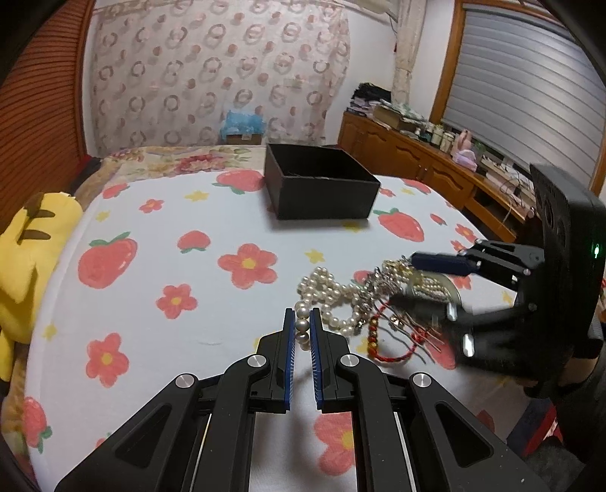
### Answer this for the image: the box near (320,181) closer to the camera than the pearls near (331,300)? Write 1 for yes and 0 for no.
0

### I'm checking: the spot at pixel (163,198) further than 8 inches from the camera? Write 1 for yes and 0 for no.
1

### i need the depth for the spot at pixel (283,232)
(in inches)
The depth is 10.0 inches.

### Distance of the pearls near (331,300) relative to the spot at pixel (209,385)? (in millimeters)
It's about 136 millimeters.

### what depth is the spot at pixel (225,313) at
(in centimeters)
The spot at pixel (225,313) sits about 17.1 centimeters away.

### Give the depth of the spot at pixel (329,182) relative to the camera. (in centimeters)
About 24.9 centimeters from the camera.

